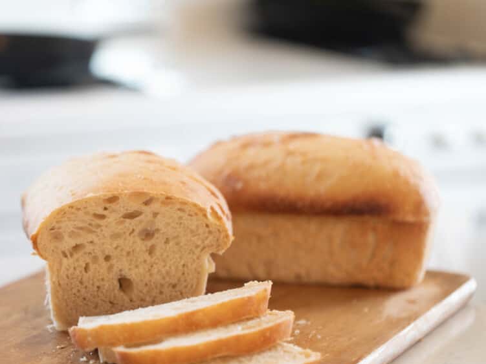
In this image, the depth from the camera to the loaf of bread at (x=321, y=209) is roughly 113 cm.
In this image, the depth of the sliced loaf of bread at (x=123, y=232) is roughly 101 cm.
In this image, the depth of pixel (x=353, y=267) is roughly 113 cm.
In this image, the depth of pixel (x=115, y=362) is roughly 93 cm.
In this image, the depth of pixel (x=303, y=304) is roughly 108 cm.
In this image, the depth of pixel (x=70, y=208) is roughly 99 cm.
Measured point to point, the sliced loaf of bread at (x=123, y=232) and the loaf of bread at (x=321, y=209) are 19 cm apart.
